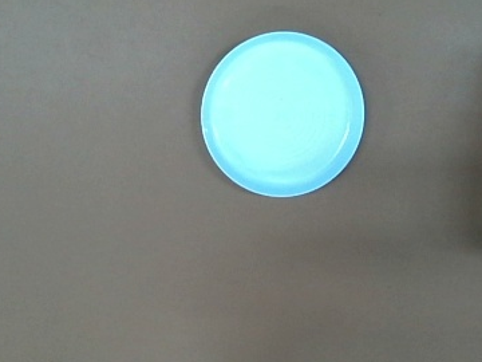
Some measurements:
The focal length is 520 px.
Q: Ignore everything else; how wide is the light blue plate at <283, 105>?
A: 185mm.
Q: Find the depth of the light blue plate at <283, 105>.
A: 602mm.
